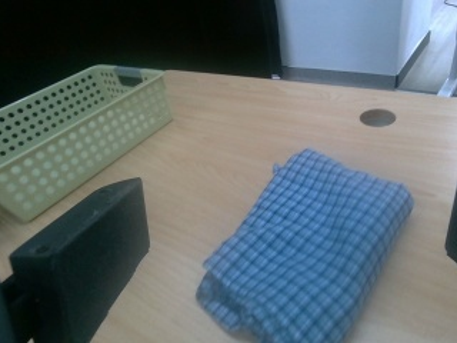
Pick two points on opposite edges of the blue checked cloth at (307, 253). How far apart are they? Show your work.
True size: about 12.3 cm
Edge pixels: (244, 221), (370, 285)
Size in pixels = sqrt((370 - 244)^2 + (285 - 221)^2) = 141 px
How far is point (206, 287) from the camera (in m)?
0.265
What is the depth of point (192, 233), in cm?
33.3
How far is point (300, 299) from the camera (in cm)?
21.5
